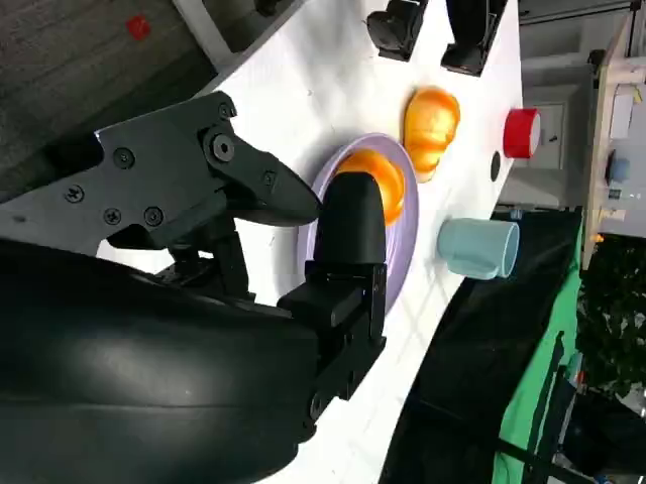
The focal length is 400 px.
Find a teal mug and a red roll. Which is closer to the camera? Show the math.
Teal mug: at (478, 249), depth ≈ 53.4 cm
Red roll: at (521, 140), depth ≈ 72.6 cm
Compare the depths: 53.4 < 72.6
Answer: teal mug
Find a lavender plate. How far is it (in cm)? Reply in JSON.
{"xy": [402, 232], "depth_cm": 44.6}
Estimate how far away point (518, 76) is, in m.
0.744
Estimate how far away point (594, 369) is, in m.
3.935
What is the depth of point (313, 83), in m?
0.309
